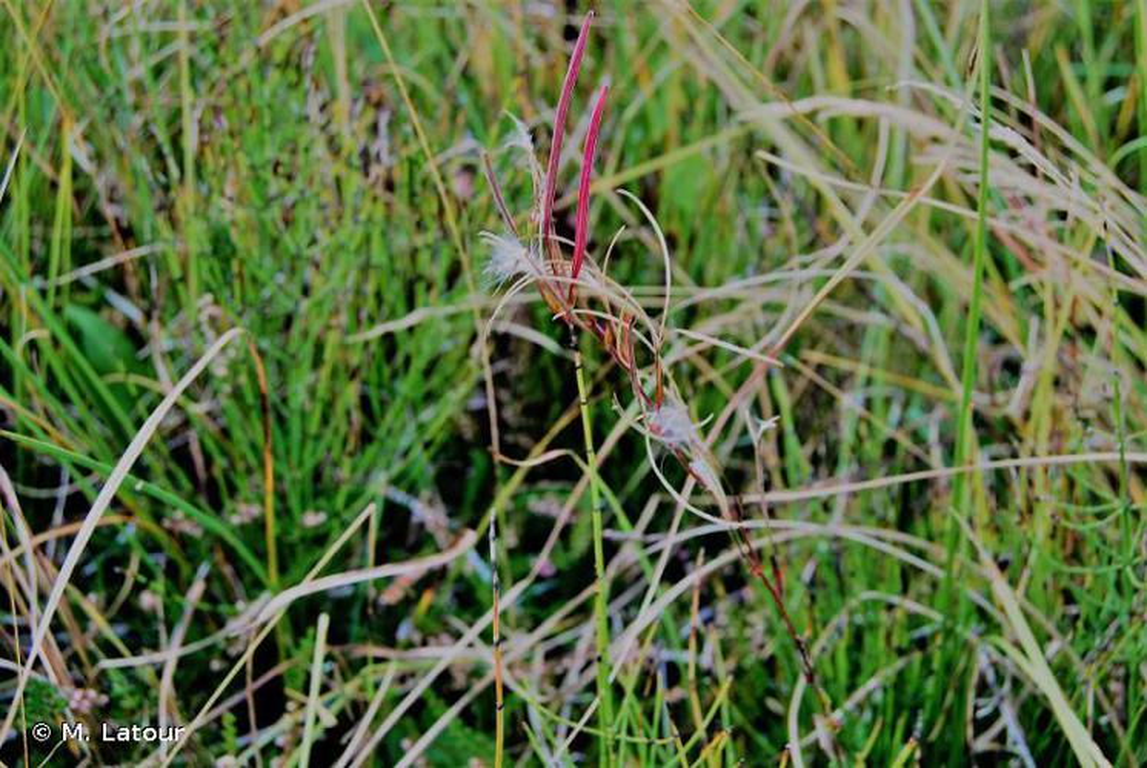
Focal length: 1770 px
| est. distance the dry pale grass blade near (365,576) to the long slender seed capsule near (560,131) | 6.1 in. |
| farther one between the long slender seed capsule near (560,131) and the dry pale grass blade near (365,576) | The dry pale grass blade. |
| the long slender seed capsule near (560,131) len | 2.1 in. |
